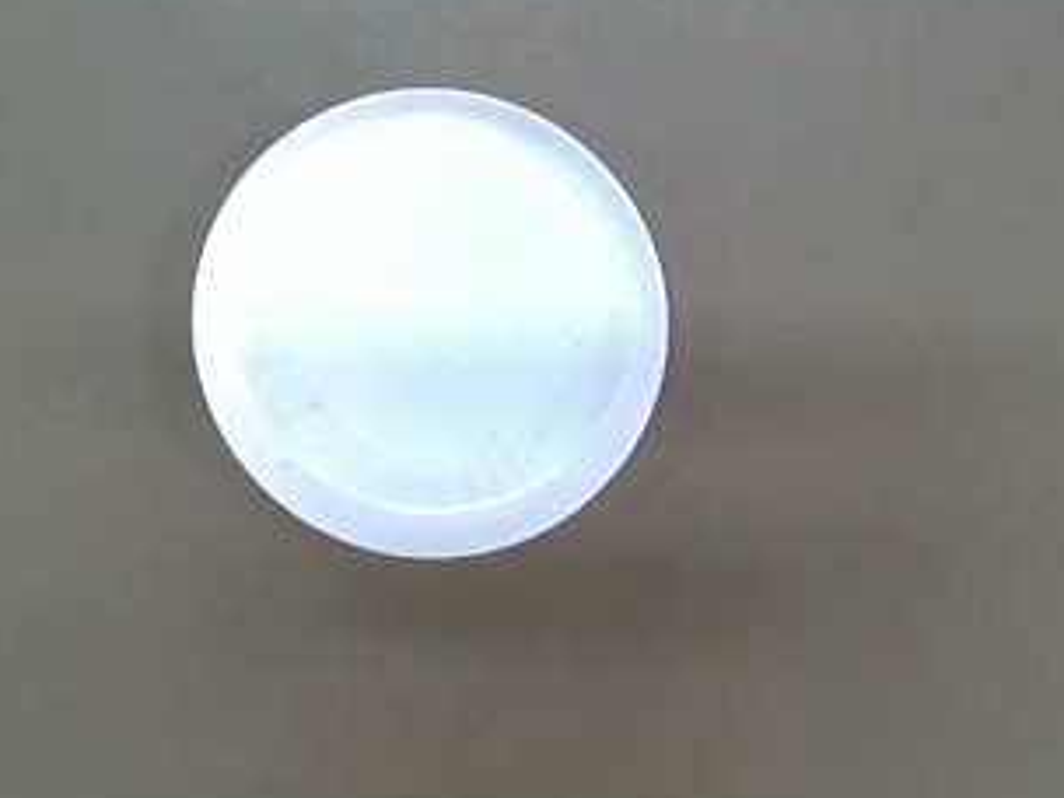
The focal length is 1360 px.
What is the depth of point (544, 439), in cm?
54.6
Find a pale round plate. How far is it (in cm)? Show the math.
Position in the image: (428, 306)
Edge pixels: (263, 156), (597, 490)
Size in the image = sqrt((597 - 263)^2 + (490 - 156)^2) = 472 px
Physical size: about 18.3 cm
Depth = focal length * physical size / size in the image = 1360 * 18.3 / 472 = 52.7 cm
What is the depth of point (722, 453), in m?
0.56
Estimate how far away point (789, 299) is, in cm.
54.2
